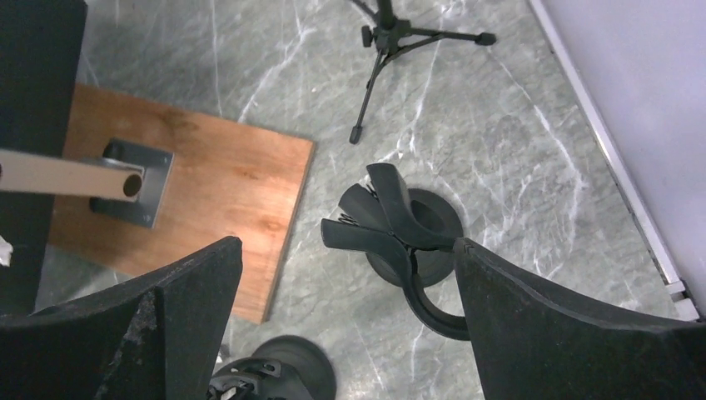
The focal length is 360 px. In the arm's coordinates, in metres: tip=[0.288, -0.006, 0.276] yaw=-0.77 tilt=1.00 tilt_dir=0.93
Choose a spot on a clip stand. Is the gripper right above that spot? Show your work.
Clip stand: at (400, 229)
Where the gripper would land: (358, 243)
Gap right in the picture ≈ 0.019 m
Gap up in the picture ≈ 0.006 m
Picture right, in the arm's axes = (cos(yaw), sin(yaw)) = (cos(-0.77), sin(-0.77)) = (0.718, -0.696)
Picture up, in the arm's axes = (-sin(yaw), cos(yaw)) = (0.696, 0.718)
Move = gap right × picture right + gap up × picture up = 0.019 × (0.718, -0.696) + 0.006 × (0.696, 0.718) = (0.018, -0.009) m
Goal = tip + move = (0.288, -0.006) + (0.018, -0.009) = (0.306, -0.015) m
Length of the move = √(0.018² + (-0.009)²) = 0.02012 m
Lined up (within 0.02 m)? 0.02012 ≥ 0.02, so no
